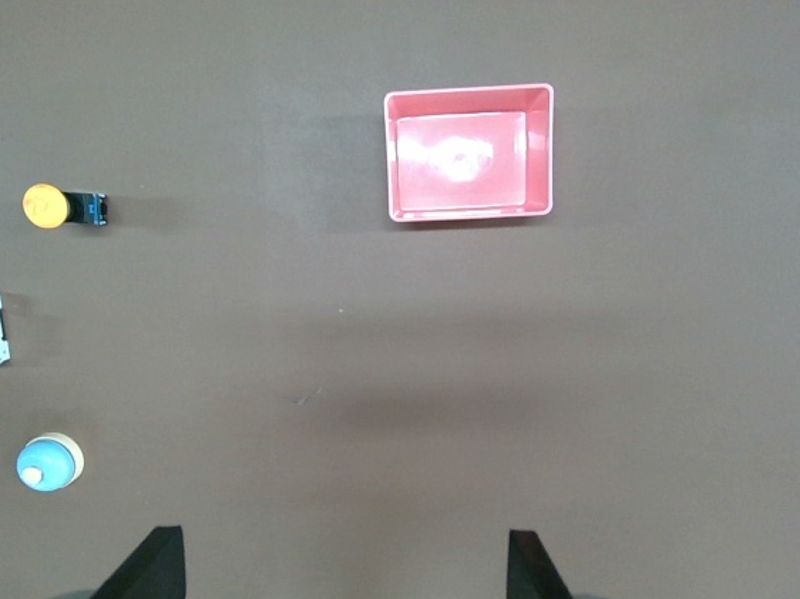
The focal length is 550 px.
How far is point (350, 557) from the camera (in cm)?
64.3
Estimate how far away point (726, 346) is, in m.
0.577
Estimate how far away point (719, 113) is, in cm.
52.8
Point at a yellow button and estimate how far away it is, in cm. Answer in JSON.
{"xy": [47, 207], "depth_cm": 48.9}
